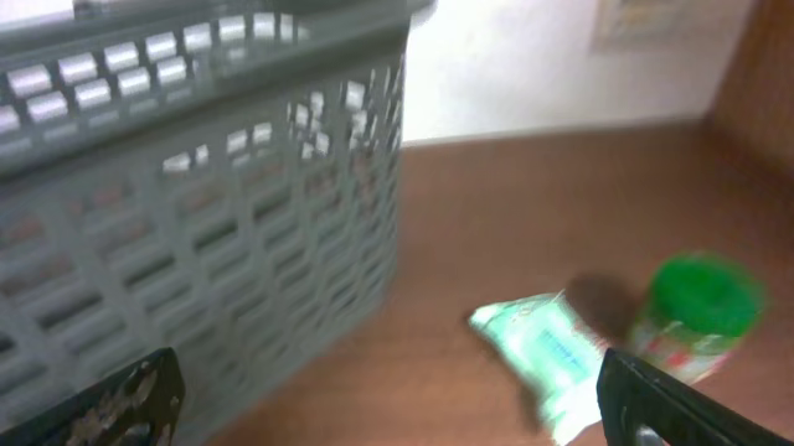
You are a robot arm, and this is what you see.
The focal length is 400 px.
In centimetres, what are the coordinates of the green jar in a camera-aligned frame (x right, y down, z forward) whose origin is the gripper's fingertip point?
(21.7, 3.3, 18.8)
